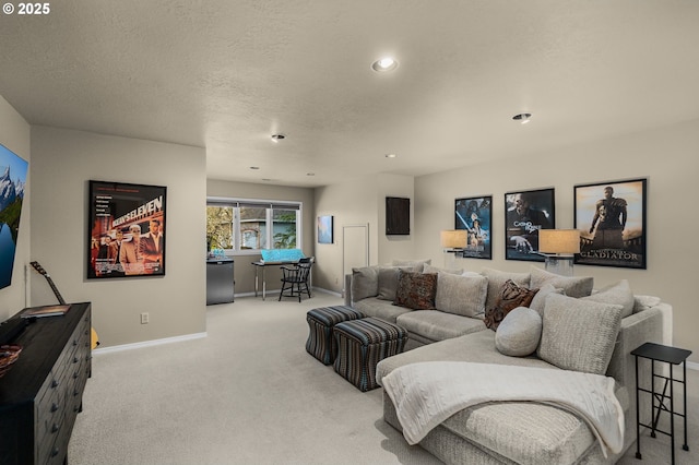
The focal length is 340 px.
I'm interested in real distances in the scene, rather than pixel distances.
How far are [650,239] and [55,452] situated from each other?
525cm

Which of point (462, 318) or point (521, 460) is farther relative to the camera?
point (462, 318)

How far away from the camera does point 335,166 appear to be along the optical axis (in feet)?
18.4

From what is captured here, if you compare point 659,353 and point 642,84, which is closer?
point 659,353

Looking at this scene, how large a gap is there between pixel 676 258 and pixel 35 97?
246 inches

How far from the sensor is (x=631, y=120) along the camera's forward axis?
3.40 metres

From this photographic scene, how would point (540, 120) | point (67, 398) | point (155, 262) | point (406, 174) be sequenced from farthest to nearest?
point (406, 174), point (155, 262), point (540, 120), point (67, 398)

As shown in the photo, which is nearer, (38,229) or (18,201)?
(18,201)

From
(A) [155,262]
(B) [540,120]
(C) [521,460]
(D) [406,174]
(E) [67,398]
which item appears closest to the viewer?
(C) [521,460]

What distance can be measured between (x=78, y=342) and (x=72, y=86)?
1.93 meters

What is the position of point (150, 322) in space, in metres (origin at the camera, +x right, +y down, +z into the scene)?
(-2.43, 1.10, 4.09)

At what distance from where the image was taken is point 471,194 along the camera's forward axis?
559 cm

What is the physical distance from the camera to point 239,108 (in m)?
3.05

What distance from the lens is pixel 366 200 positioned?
21.5ft

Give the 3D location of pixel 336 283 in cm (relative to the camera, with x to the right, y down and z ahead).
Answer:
(-28, 113, 749)

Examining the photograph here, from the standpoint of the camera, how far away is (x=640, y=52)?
2.12 m

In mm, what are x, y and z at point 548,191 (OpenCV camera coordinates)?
(2710, -557, 4562)

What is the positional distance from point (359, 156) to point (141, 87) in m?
2.90

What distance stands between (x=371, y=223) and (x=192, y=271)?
3.27m

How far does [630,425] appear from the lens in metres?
2.03

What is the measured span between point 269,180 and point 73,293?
4.14m

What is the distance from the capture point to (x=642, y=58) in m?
2.19

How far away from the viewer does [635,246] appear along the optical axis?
380 centimetres
